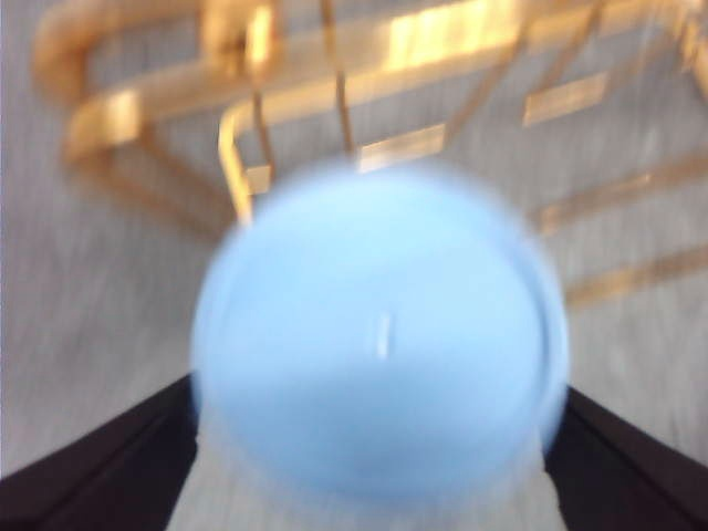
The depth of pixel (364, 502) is 0.086 meters.
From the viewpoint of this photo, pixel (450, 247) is 0.093 meters away.
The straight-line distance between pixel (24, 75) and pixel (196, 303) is 0.131 meters.
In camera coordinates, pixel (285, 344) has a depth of 0.090 meters.
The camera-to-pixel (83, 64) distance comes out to 0.231 meters.
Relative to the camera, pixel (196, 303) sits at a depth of 0.223 meters.
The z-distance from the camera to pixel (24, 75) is 0.229 meters.
